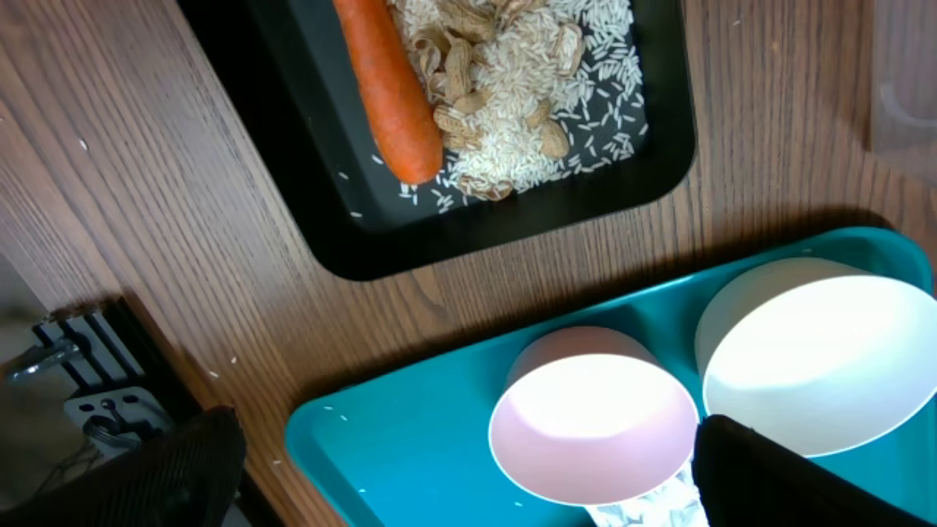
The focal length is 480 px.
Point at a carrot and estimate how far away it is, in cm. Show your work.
Pixel: (404, 131)
Endpoints: (362, 97), (416, 78)
Apparent size = √((416 - 362)² + (97 - 78)²) = 57 px
True size ≈ 2.6 cm
Depth = focal length · true size / apparent size = 480 · 2.6 / 57 = 21.9 cm
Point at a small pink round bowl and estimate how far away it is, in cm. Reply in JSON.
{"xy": [593, 423], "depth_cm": 32.4}
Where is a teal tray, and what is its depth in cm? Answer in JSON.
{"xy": [388, 438], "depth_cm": 34.9}
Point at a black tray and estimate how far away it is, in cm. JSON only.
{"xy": [271, 41], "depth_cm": 22.7}
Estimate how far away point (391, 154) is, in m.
0.23
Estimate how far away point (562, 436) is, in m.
0.33
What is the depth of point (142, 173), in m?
0.27
